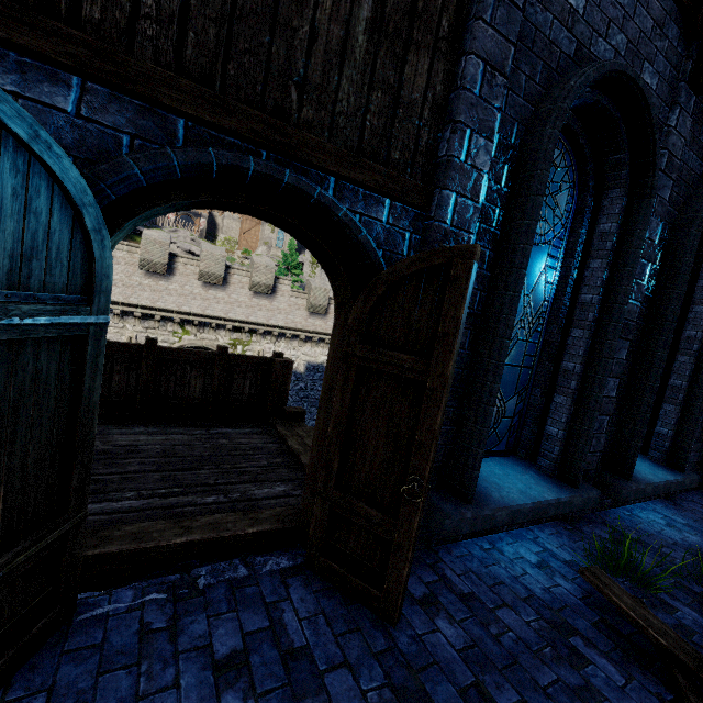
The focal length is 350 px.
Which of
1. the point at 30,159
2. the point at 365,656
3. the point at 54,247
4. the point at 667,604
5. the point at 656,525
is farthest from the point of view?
the point at 656,525

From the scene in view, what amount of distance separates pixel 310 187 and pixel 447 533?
2.87m

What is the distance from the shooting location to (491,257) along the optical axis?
313cm

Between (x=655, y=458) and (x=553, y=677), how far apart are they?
4908 mm

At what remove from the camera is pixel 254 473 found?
423 cm

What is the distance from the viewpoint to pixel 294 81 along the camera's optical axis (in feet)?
7.16

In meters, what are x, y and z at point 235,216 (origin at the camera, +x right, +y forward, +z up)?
(-21.12, 64.06, 24.52)

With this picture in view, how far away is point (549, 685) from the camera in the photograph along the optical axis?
226 cm

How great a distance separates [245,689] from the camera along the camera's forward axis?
1.92 metres

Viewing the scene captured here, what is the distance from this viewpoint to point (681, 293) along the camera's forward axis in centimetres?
436

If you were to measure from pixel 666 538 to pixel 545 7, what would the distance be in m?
6.04

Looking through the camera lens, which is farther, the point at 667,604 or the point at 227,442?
the point at 227,442

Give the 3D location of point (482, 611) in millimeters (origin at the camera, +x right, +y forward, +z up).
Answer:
(1035, 2771, -2048)

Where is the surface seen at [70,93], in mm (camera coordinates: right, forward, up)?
(-1390, 1741, 1276)

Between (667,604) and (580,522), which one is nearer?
(667,604)

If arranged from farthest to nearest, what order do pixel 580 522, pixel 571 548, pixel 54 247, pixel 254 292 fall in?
pixel 254 292, pixel 580 522, pixel 571 548, pixel 54 247

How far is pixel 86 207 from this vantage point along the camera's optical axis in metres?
1.67

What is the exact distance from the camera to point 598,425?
4.40m

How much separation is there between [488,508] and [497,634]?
2.99ft

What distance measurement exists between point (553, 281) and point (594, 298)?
484 mm

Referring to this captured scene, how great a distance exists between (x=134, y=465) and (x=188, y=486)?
0.74 metres

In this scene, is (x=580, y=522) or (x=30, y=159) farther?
(x=580, y=522)

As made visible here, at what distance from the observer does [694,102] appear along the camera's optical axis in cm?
410
